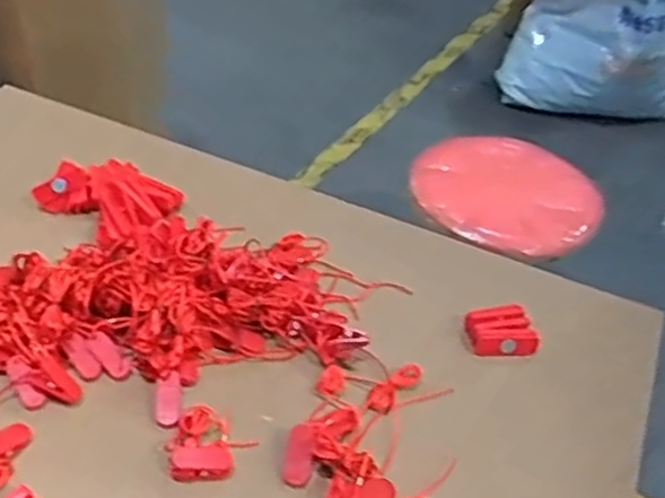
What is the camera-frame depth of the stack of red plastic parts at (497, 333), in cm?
74.7
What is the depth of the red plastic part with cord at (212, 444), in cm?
64.0
